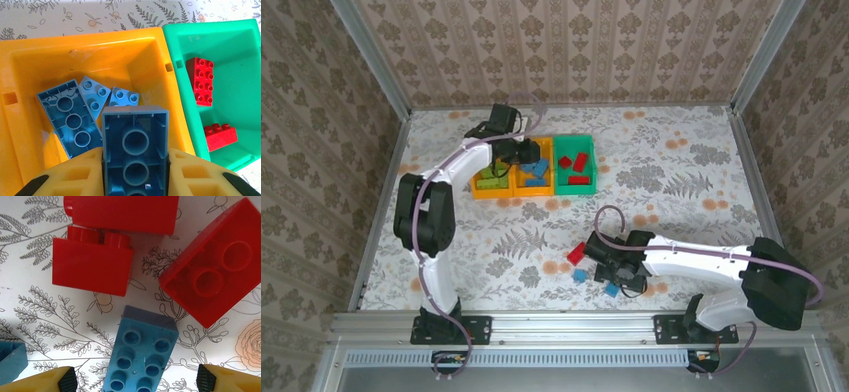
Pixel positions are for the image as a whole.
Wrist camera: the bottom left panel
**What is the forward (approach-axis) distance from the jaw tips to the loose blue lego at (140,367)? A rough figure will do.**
1 cm

